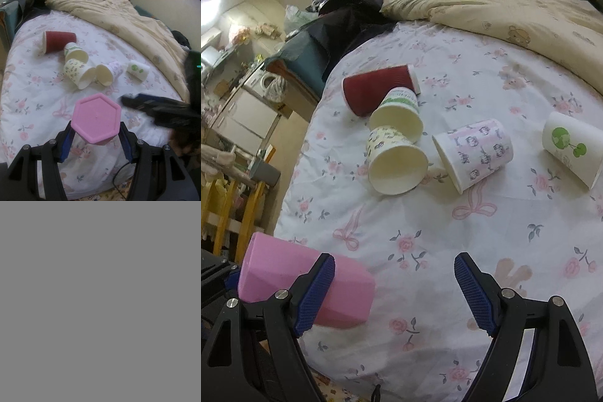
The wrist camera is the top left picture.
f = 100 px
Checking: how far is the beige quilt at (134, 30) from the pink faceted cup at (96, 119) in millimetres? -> 557 mm
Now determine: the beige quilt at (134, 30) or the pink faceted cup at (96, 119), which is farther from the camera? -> The beige quilt
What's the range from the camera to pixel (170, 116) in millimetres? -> 86 mm
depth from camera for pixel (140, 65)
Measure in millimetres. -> 321 mm
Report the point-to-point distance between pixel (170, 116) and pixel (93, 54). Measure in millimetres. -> 343 mm
